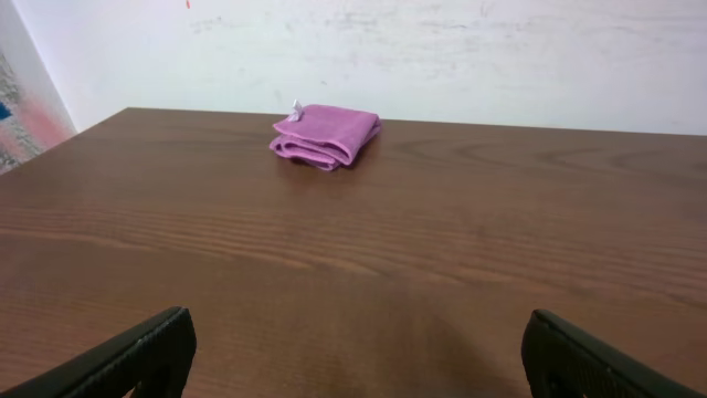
For this frame, decide whether the end effector is aligned with the purple cloth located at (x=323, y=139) to within 3.3 cm. Return a boolean. false
How far forward must the end effector still travel before its fingertips draw level with the purple cloth? Round it. approximately 37 cm
